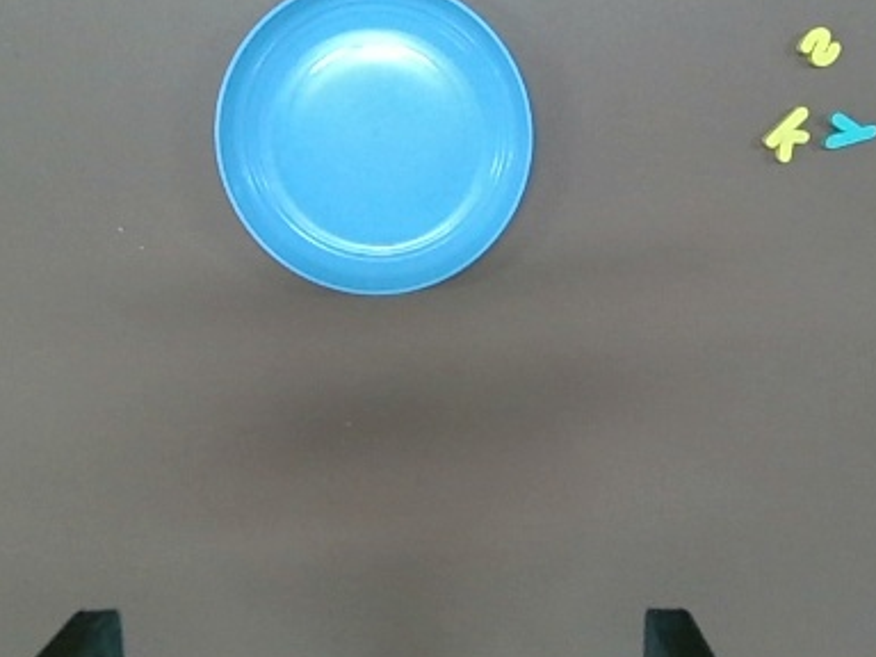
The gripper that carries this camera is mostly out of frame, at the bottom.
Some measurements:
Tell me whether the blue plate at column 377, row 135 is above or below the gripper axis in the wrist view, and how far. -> 12.9 cm up
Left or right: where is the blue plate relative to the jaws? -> left
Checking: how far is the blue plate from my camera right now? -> 56.9 cm
